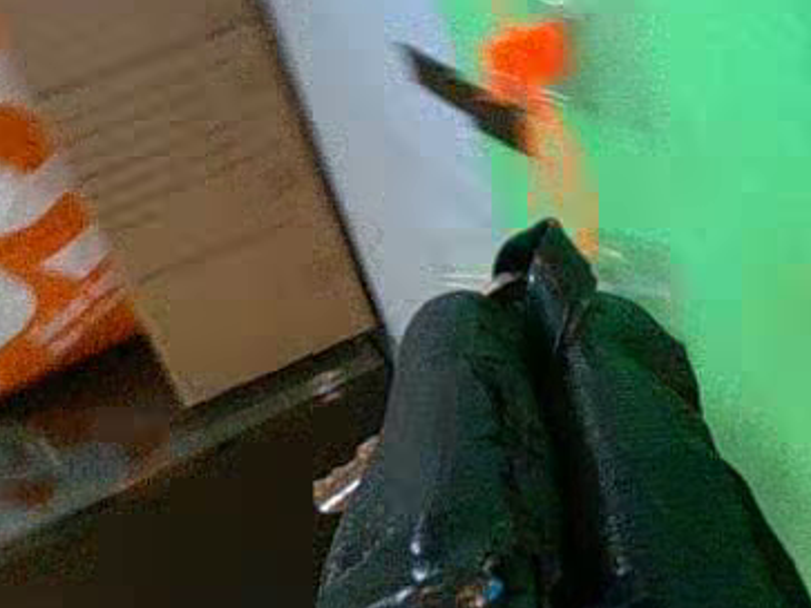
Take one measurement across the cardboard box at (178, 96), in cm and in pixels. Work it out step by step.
Real span ≈ 15.4 cm
Opposite edges: (59, 139), (279, 60)
Apparent span = sqrt((279 - 59)^2 + (139 - 60)^2) = 234 px
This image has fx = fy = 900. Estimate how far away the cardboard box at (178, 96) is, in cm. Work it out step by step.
Distance from the camera = focal length * real span / apparent span = 900 * 15.4 / 234 = 59.2 cm
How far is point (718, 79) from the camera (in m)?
0.166
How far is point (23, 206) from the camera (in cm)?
71.9
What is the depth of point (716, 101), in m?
0.170
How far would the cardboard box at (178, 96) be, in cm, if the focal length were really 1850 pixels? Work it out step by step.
Distance from the camera = focal length * real span / apparent span = 1850 * 15.4 / 234 = 121.8 cm
